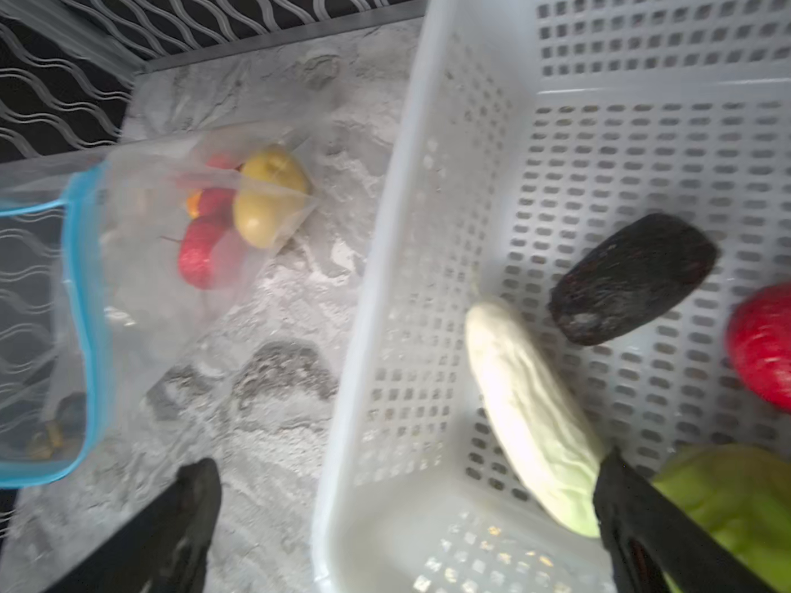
[request] Is the gripper's aim off the white vegetable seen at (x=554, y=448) by no more than 4.4 cm?
Options: No | Yes
[reply] No
[request] For the next grasp on the green cabbage seen at (x=764, y=504), shift left or shift right?
Options: right | left
[reply] right
[request] Please report the distance between the fingertips and the white basket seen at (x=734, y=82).
Options: 82.0 cm | 48.0 cm | 28.1 cm | 16.5 cm
[reply] 28.1 cm
[request] How far does the TCP still need to travel forward to reach the level of the white vegetable?
Options: 13.0 cm | 7.1 cm | 23.5 cm
[reply] 7.1 cm
